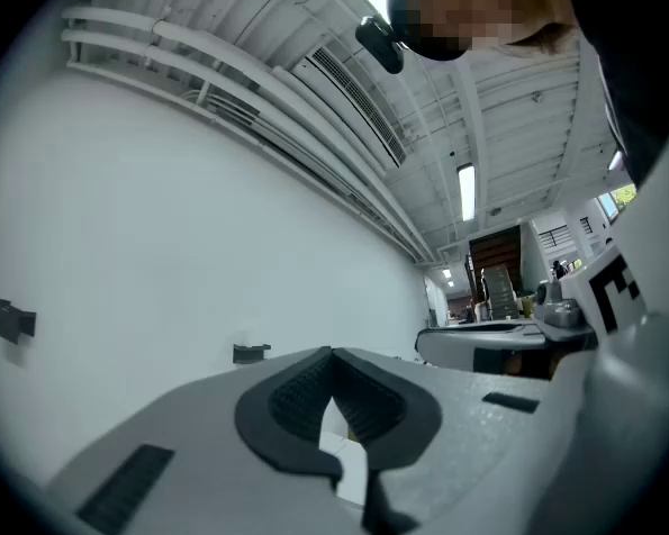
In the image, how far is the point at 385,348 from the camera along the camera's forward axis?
66.88 inches

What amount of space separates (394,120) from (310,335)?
212.4 centimetres

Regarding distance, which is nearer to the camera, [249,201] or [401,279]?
[249,201]

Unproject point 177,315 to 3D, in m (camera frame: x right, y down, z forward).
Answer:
(-0.705, 0.212, 0.578)

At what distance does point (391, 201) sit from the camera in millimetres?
2012

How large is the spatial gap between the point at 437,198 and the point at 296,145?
2.141 meters

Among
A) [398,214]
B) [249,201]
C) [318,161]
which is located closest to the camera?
[249,201]

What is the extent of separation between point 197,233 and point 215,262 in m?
0.181

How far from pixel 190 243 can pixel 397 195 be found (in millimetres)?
2464

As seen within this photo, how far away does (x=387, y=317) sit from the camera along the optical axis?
1.880 m

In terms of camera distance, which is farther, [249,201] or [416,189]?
[416,189]

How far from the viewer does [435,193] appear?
2.183 metres

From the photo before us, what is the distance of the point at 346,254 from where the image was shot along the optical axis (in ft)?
5.287

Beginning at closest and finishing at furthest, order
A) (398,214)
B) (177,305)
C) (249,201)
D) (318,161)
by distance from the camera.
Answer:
(177,305)
(249,201)
(318,161)
(398,214)

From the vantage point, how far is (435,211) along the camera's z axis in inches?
98.99

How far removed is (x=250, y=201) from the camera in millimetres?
985

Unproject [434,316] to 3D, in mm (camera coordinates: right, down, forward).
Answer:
(2232, 1082, 3393)

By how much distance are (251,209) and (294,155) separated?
0.726 metres

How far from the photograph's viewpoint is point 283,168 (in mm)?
1276

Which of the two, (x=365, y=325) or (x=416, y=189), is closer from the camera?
(x=365, y=325)

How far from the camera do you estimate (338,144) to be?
1348 mm

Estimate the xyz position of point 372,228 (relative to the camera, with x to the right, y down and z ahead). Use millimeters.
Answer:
(501, -510, 2168)

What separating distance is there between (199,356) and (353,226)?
5.617 ft
